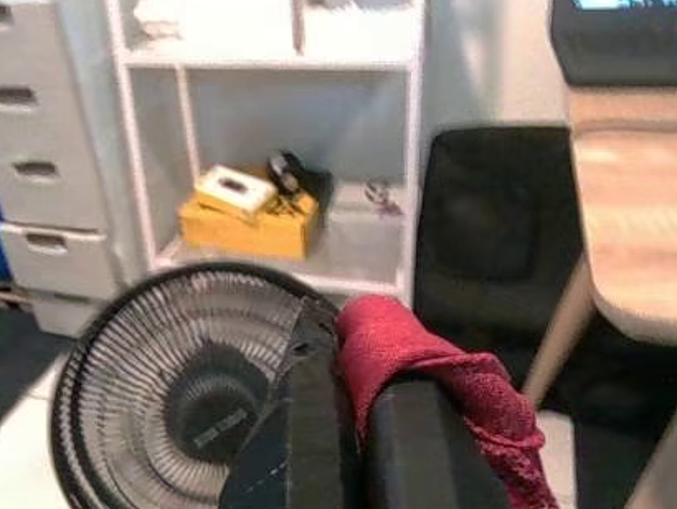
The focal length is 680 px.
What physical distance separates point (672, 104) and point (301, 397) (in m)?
0.647

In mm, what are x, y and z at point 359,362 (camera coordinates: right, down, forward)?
(2, 13, 83)

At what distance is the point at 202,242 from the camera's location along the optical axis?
4.547ft

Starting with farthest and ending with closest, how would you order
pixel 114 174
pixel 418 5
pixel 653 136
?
pixel 114 174
pixel 418 5
pixel 653 136

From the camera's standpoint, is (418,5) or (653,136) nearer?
(653,136)

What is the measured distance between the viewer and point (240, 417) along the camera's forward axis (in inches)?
27.10

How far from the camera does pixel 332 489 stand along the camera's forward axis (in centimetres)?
6.5

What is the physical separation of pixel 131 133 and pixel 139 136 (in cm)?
5.8

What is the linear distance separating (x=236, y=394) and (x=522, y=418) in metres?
0.639

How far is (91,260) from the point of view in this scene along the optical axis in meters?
1.329

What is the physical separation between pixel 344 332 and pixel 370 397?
0.018m

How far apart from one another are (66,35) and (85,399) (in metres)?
0.702

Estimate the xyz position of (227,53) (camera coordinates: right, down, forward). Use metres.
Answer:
(-0.189, -0.339, 1.146)

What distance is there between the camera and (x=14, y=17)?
1098mm

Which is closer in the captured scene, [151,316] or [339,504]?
[339,504]

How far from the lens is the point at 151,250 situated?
1.358 meters

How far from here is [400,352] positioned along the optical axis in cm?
8.1

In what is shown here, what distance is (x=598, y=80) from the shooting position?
687 millimetres

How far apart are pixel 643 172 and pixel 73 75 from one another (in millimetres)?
951

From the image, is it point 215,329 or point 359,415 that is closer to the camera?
point 359,415

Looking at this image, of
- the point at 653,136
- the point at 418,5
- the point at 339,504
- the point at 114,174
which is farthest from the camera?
the point at 114,174

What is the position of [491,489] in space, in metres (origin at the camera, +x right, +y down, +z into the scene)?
(0.015, 0.024, 0.069)

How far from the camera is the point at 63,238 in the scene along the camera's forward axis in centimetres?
132.1
